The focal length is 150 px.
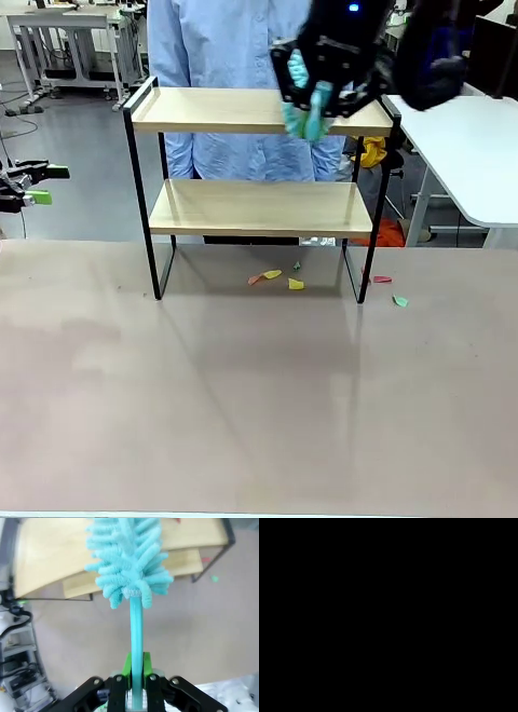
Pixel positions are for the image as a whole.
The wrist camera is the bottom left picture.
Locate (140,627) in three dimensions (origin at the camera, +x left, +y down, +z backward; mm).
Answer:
(-12, 7, -125)

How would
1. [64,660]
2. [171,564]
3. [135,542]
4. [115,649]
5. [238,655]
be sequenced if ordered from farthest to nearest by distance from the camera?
[64,660]
[115,649]
[238,655]
[171,564]
[135,542]

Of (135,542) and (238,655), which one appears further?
(238,655)

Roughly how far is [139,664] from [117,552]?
9.7 cm

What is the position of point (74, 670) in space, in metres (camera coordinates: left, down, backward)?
(0.260, 0.261, -0.695)

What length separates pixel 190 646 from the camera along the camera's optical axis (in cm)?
47.8

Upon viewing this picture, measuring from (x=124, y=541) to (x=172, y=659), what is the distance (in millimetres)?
480

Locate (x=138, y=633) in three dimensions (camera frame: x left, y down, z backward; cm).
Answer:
(-1.1, 1.2, -12.4)

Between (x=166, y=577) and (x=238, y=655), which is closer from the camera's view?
(x=166, y=577)

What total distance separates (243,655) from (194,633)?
0.217 metres

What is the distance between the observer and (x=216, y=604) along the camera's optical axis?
429 mm

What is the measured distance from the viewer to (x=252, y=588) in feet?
1.196

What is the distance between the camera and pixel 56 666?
752 mm

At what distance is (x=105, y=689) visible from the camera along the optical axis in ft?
0.305

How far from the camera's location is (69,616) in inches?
26.32

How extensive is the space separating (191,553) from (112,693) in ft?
1.108

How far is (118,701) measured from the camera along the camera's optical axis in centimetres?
7.9

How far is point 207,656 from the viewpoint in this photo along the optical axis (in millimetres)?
456

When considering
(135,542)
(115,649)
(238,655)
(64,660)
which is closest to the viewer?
(135,542)

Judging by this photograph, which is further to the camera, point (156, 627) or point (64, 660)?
point (64, 660)

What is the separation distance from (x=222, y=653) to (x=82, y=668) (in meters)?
0.613

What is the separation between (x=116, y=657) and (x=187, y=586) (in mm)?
388

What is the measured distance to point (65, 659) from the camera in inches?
28.09
